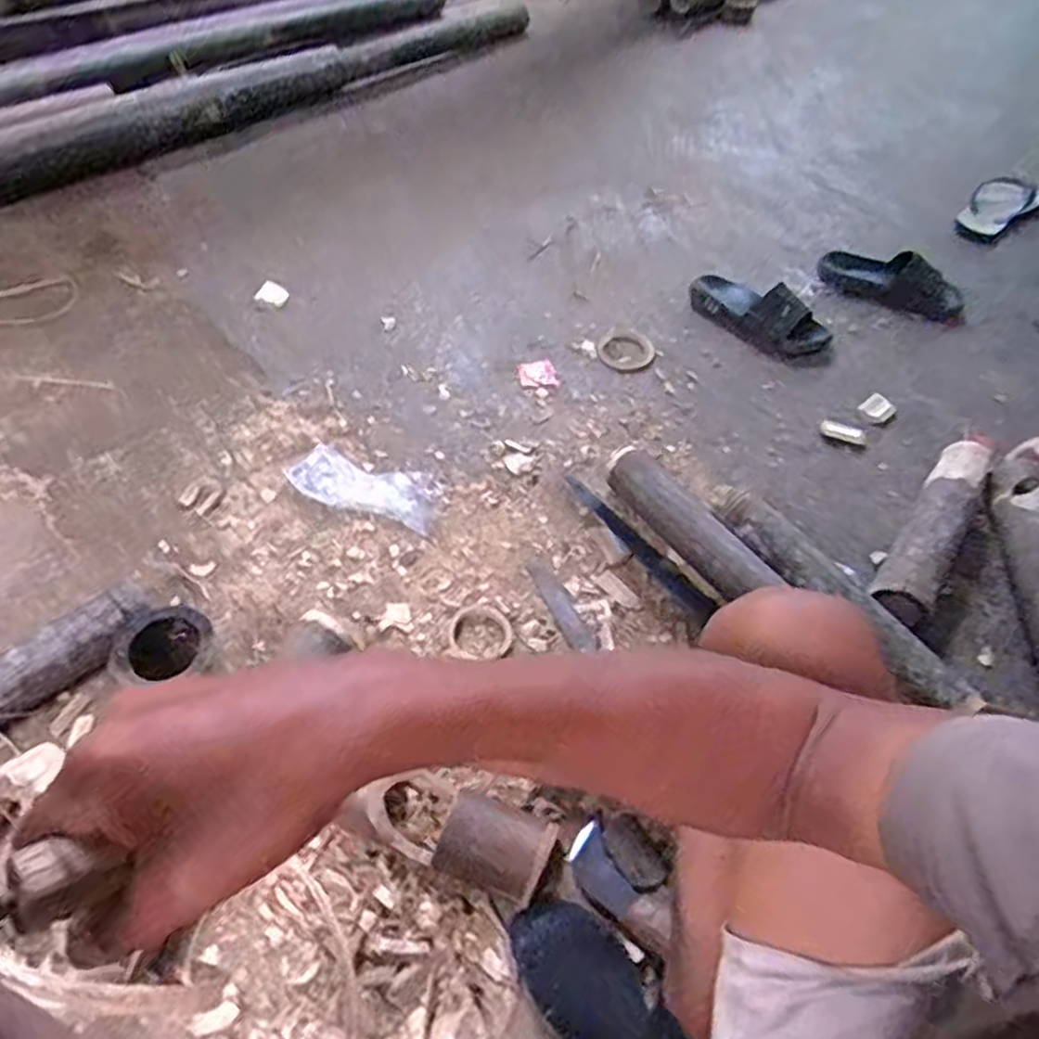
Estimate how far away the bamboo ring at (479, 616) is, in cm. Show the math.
Endpoints: (447, 632), (513, 632)
True span ≈ 8.1 cm
Apparent span = 513 - 447 = 66 px
Focal length ≈ 740 px
Distance from the camera = focal length * true span / apparent span = 740 * 8.1 / 66 = 90.8 cm
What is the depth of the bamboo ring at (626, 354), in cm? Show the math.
Endpoints: (596, 351), (656, 351)
True span ≈ 10.0 cm
Apparent span = 656 - 596 = 60 px
Distance from the camera = focal length * true span / apparent span = 740 * 10.0 / 60 = 123.3 cm
